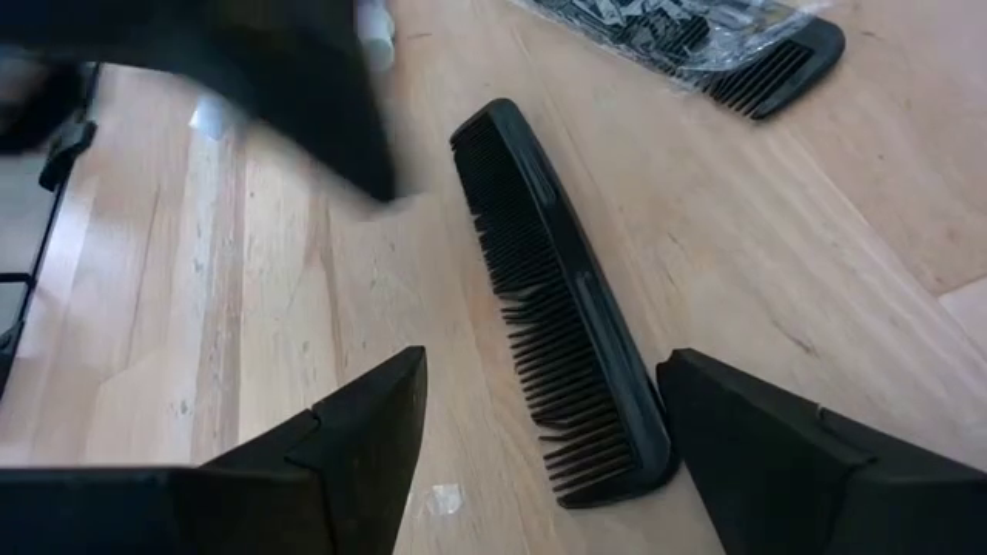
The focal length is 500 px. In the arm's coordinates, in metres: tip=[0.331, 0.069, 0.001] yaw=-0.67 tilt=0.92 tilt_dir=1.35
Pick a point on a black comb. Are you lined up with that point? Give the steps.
Black comb: at (559, 306)
Spot straight below the gripper: (566, 377)
Gap right in the image ~ -0.001 m
Gap up in the image ~ 0.019 m
Image right, in the arm's axes = (cos(yaw), sin(yaw)) = (cos(-0.67), sin(-0.67)) = (0.784, -0.621)
Image up, in the arm's axes = (-sin(yaw), cos(yaw)) = (0.621, 0.784)
Move = gap right * image right + gap up * image up = -0.001 * (0.784, -0.621) + 0.019 * (0.621, 0.784) = (0.011, 0.016) m
Goal = tip + move = (0.331, 0.069) + (0.011, 0.016) = (0.342, 0.085) m
Distance to move = sqrt(0.011**2 + 0.016**2) = 0.019 m
Lined up (within 0.02 m)? 0.019 < 0.02, so yes
